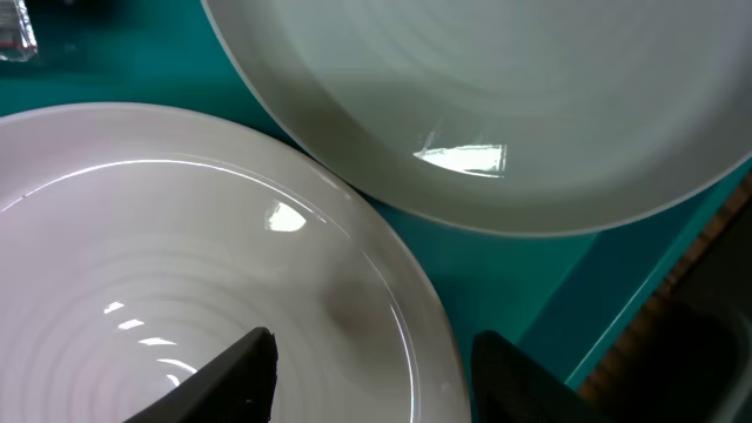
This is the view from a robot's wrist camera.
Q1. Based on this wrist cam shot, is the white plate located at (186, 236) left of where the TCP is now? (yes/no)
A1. Yes

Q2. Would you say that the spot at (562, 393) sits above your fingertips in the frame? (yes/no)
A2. No.

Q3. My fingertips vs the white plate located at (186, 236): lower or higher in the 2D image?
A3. The fingertips are lower in the 2D image.

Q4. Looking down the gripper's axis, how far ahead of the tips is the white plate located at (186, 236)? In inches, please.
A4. Looks like 1.1 in.

